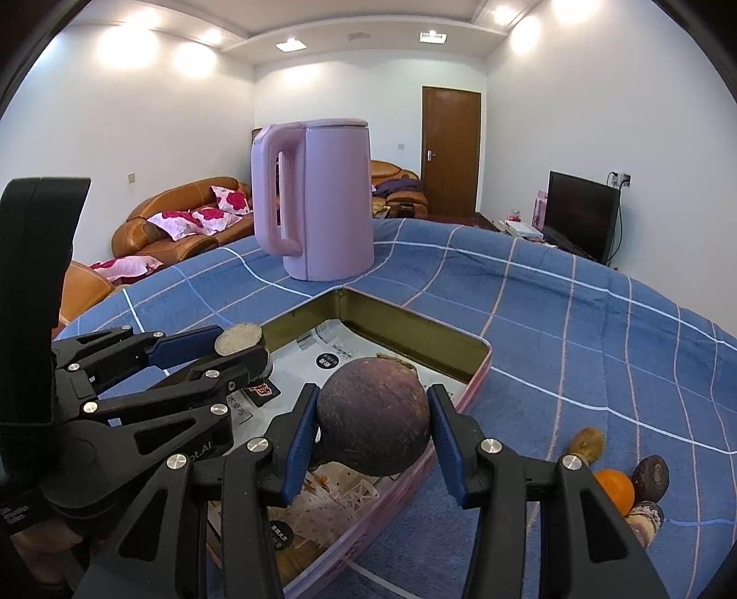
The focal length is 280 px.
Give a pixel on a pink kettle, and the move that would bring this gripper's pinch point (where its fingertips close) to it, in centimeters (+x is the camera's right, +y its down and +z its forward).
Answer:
(323,203), offset (-6.0, -17.5, 19.2)

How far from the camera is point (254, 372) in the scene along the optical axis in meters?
0.151

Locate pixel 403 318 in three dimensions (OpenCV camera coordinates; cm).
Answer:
(2.6, 0.1, 22.6)

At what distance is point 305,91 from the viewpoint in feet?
10.328

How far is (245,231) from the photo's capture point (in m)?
2.228

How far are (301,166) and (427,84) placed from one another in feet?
14.054

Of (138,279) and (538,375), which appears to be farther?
(138,279)

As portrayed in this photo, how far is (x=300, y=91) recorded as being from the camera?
314.8cm

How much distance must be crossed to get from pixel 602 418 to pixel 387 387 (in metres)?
0.205

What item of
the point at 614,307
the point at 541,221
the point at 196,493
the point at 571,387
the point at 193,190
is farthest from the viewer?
the point at 193,190

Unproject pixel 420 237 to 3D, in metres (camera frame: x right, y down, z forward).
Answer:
(0.072, -0.118, 0.406)

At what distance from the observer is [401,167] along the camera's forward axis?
146.64 inches

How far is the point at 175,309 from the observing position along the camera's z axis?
28.9cm

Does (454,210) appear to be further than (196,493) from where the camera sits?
Yes

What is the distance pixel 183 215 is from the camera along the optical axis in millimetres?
1820

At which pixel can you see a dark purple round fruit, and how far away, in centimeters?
(374, 417), 9.0 centimeters

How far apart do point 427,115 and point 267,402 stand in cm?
437.2

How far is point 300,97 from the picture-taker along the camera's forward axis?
3.210 metres

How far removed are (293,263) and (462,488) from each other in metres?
0.353

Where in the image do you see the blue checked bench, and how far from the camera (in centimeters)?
(576, 332), 25.8 centimeters
